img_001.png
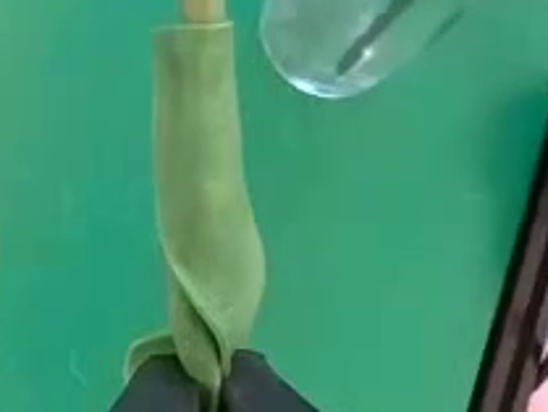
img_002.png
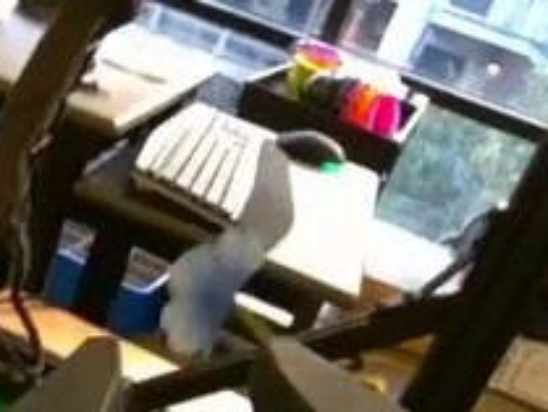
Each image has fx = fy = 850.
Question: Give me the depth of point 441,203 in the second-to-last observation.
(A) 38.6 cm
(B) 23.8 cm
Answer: A

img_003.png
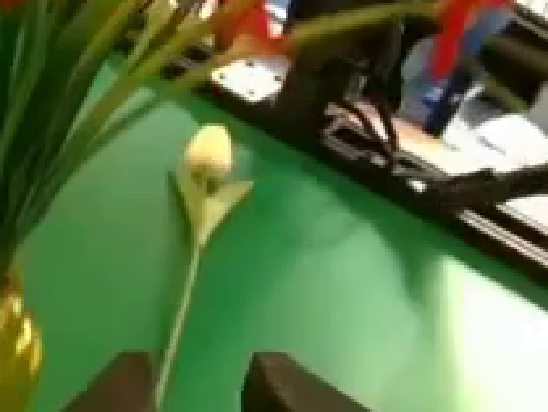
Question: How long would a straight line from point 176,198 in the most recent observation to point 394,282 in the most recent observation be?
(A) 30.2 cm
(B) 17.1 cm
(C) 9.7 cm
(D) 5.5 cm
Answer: B

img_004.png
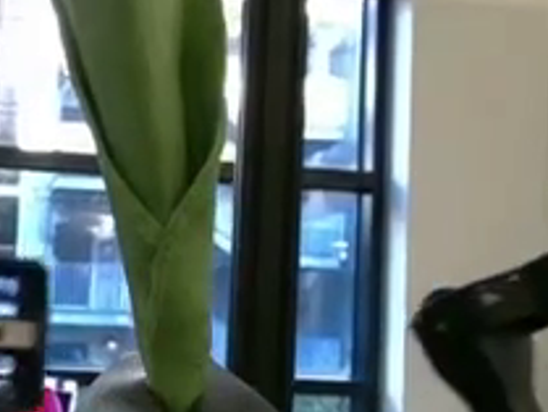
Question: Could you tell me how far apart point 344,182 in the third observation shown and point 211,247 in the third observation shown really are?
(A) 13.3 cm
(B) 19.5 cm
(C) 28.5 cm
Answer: B

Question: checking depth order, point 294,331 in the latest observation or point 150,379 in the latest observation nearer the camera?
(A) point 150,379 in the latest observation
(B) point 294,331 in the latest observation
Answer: A

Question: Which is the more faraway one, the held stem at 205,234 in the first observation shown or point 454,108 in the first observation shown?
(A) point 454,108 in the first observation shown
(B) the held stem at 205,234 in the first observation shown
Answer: A

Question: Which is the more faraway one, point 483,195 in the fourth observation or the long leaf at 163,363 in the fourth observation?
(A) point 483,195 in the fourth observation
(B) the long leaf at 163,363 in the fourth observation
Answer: A

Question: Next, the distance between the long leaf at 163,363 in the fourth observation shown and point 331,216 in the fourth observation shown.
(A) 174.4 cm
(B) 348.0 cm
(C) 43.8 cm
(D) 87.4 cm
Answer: B

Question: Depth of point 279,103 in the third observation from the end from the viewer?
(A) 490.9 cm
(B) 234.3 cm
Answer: B

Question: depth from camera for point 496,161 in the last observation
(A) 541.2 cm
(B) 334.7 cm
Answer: B

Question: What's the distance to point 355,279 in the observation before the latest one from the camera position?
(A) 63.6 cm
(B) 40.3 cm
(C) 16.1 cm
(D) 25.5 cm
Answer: A

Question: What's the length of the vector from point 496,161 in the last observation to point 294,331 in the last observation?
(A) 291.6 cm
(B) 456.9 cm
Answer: A

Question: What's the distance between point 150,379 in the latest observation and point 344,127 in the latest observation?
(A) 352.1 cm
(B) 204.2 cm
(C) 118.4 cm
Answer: A

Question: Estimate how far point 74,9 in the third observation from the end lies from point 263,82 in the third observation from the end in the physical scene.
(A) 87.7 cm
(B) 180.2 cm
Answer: B

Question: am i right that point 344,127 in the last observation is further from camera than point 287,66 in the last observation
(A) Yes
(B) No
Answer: A

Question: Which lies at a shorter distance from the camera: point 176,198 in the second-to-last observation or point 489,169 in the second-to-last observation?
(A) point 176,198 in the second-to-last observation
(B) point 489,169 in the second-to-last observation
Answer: A

